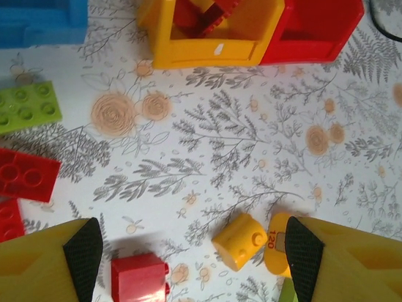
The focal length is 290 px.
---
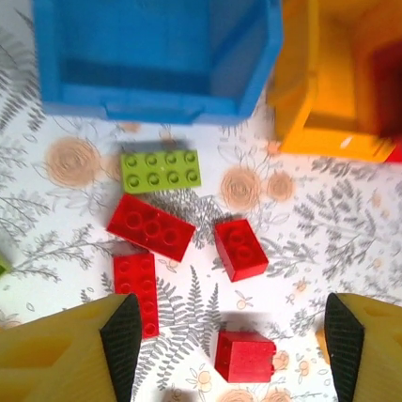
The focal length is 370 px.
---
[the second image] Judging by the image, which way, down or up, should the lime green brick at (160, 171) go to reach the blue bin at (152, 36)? up
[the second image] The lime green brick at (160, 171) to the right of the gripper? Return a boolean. False
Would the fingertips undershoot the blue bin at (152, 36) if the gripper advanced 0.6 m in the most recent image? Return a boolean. False
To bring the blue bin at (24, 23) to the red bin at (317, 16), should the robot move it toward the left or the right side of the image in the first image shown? right
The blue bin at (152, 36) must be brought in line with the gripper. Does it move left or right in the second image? right
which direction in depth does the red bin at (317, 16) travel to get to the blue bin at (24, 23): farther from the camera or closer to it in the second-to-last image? closer
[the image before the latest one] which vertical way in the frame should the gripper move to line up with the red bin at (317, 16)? up
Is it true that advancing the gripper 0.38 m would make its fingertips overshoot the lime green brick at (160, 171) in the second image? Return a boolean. True
